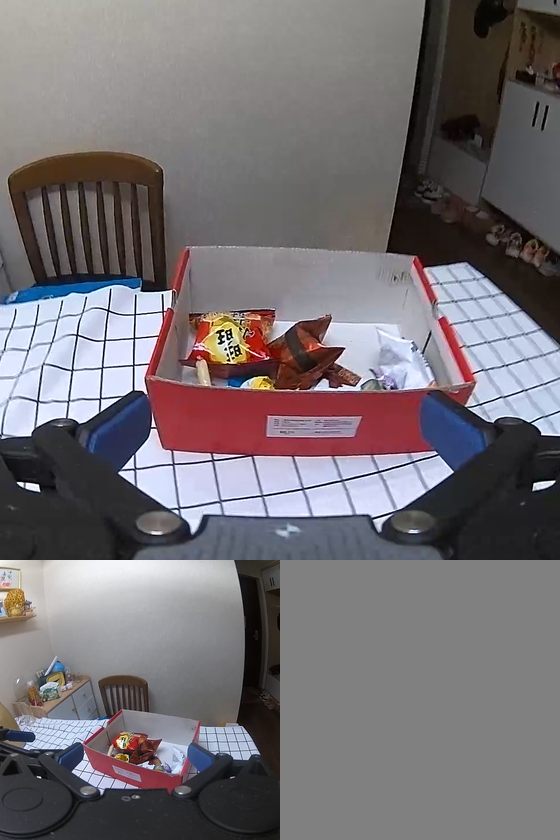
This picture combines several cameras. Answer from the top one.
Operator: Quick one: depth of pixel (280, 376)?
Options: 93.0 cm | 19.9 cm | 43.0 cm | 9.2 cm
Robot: 43.0 cm
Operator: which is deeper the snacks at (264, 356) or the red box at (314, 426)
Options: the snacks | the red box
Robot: the snacks
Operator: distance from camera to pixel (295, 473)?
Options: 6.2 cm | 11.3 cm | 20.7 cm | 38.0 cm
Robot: 38.0 cm
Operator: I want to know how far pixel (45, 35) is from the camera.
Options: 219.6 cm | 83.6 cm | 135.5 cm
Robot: 83.6 cm
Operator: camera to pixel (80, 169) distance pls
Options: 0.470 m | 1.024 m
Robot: 1.024 m
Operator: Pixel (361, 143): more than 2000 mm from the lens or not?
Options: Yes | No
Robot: No
